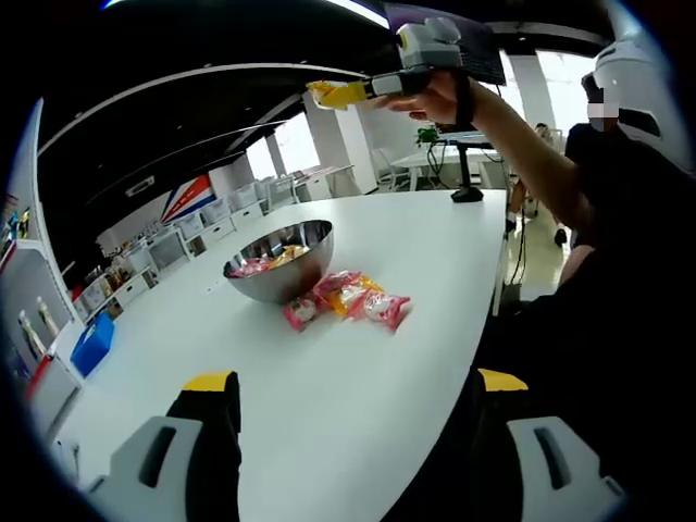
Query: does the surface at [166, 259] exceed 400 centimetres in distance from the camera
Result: No
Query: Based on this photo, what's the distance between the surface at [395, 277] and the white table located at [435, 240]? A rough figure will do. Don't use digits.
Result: Thirteen centimetres
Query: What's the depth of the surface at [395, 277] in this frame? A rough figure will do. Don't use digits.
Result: Thirty-five centimetres
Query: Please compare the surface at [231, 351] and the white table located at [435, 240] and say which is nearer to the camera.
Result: The surface at [231, 351]
